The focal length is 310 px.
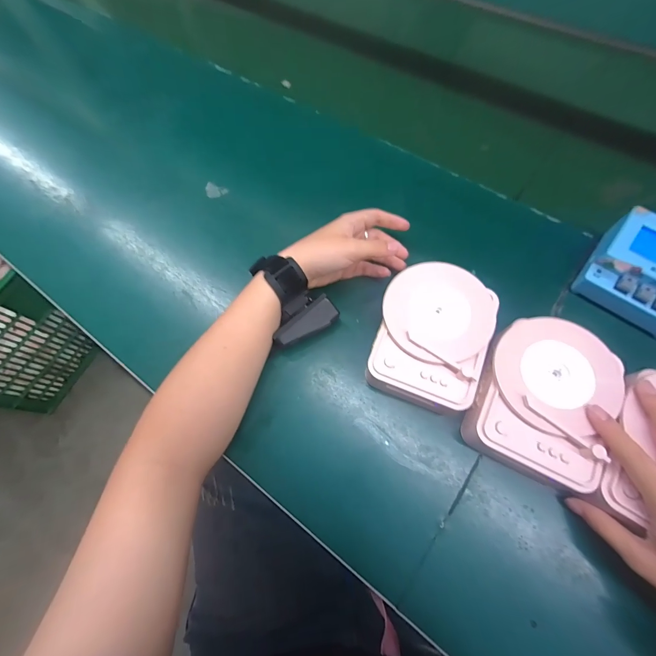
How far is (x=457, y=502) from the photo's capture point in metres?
0.284

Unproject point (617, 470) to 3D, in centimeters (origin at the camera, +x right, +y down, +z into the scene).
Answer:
(22.3, 11.0, 24.3)

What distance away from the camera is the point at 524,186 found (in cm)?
41.5

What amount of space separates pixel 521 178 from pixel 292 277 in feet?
1.151

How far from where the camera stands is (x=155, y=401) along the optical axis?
27.0 centimetres

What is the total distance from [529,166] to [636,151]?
162mm

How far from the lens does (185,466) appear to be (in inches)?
9.92

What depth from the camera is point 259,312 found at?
0.969ft

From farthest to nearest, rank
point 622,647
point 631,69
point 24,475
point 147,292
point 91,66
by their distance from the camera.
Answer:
1. point 147,292
2. point 24,475
3. point 91,66
4. point 631,69
5. point 622,647

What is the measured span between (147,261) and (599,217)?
139.6 cm

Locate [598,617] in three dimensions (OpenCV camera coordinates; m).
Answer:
(0.214, 0.229, 0.249)

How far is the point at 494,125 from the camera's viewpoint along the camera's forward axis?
0.454 metres

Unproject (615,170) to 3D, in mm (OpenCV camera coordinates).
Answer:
(374, -206, 410)

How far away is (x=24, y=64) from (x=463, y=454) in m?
1.298

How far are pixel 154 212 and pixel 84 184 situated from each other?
0.246 meters

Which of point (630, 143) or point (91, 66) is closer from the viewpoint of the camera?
point (630, 143)

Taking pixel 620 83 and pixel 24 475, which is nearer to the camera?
pixel 620 83

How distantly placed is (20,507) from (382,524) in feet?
4.304

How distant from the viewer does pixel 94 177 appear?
3.555 feet

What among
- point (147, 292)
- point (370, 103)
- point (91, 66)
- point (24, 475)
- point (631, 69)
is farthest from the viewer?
point (147, 292)

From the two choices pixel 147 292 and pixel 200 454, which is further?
pixel 147 292

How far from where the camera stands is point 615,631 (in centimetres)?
24.4

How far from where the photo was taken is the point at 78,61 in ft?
2.817
